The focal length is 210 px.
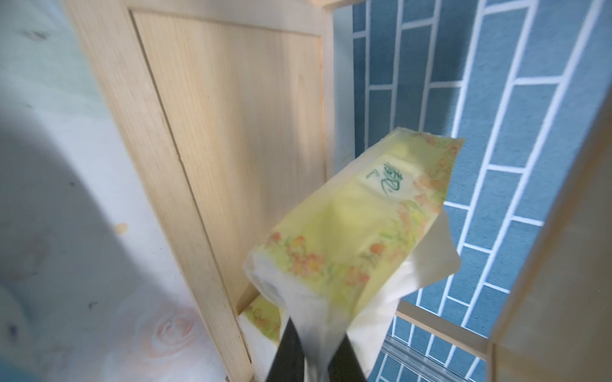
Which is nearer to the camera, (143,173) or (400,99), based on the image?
(143,173)

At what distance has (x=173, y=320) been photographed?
15.9 cm

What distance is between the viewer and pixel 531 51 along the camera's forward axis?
22.6 centimetres

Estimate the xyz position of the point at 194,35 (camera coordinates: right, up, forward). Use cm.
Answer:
(-6.0, 7.9, 11.1)

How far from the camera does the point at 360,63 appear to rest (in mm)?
322

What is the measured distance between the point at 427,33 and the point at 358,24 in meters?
0.094

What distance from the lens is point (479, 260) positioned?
32.5 cm

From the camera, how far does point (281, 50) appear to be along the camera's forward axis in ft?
0.527

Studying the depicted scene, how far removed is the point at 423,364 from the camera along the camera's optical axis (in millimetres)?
519

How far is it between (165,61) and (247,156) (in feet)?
0.219

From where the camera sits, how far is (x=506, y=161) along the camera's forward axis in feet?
0.874

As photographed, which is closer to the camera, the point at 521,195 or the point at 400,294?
the point at 400,294

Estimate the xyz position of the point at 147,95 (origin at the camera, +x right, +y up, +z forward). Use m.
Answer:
(-0.077, 0.045, 0.102)

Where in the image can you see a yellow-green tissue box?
(357, 215)

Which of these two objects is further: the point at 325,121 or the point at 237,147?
the point at 325,121

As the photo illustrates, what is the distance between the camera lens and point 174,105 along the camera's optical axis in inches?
4.39

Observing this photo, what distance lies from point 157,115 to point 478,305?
19.09 inches

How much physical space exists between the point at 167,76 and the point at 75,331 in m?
0.135
